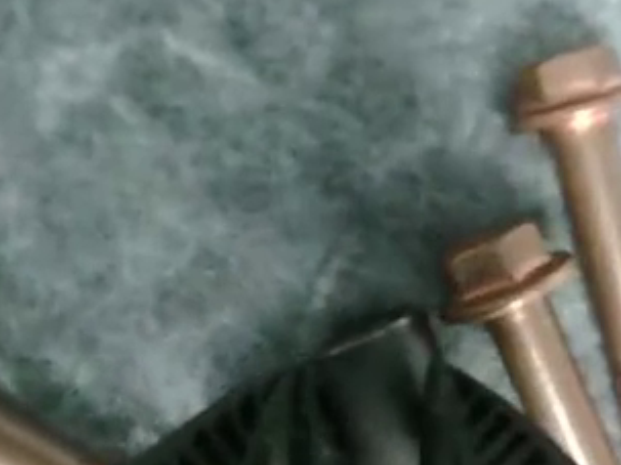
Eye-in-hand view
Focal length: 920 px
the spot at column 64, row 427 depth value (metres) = 0.116
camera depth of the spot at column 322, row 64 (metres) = 0.114
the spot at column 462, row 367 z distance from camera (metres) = 0.119
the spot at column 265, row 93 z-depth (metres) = 0.114
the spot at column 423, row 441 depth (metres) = 0.107
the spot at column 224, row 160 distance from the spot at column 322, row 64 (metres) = 0.017
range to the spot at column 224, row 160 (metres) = 0.114
